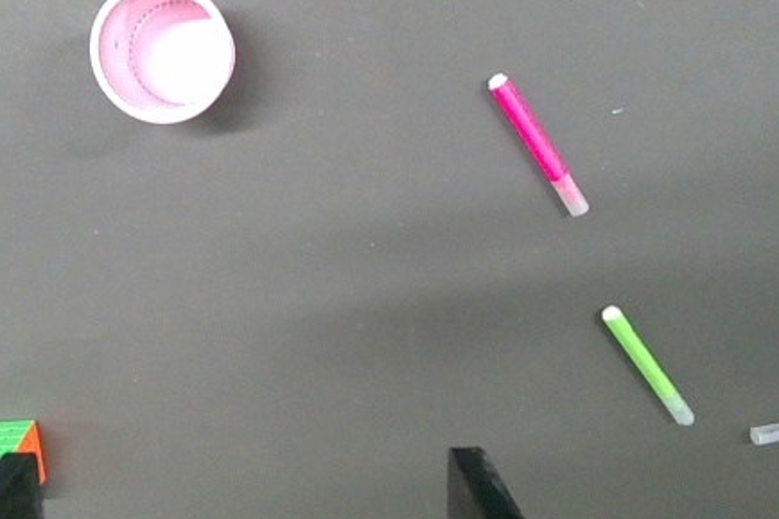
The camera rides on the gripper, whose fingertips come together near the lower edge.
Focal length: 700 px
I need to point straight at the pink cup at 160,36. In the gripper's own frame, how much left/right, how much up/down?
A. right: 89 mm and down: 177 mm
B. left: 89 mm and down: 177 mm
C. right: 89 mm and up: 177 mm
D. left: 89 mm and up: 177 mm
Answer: D
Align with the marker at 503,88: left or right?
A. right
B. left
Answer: A
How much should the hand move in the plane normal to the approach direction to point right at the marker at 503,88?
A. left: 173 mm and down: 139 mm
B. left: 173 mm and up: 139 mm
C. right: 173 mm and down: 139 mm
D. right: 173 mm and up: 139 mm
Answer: D
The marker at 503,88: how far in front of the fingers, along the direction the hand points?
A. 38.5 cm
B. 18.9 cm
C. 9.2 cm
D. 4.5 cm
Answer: A
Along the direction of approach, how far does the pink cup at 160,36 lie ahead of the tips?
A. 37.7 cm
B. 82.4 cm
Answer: A
